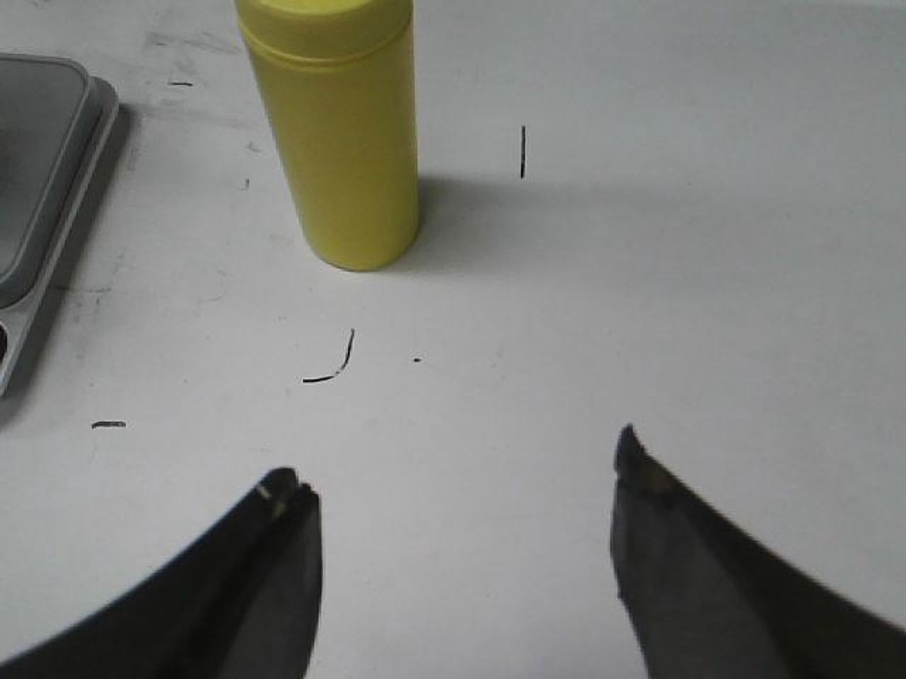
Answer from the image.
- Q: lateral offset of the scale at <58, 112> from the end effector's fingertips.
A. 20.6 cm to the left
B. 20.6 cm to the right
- A. 20.6 cm to the left
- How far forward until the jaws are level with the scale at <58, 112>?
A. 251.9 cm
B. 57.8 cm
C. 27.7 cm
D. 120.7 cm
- C. 27.7 cm
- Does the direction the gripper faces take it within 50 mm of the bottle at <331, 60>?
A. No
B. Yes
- A. No
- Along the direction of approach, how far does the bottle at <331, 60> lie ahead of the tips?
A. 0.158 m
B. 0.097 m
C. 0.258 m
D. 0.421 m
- A. 0.158 m
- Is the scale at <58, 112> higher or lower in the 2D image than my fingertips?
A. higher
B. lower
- A. higher
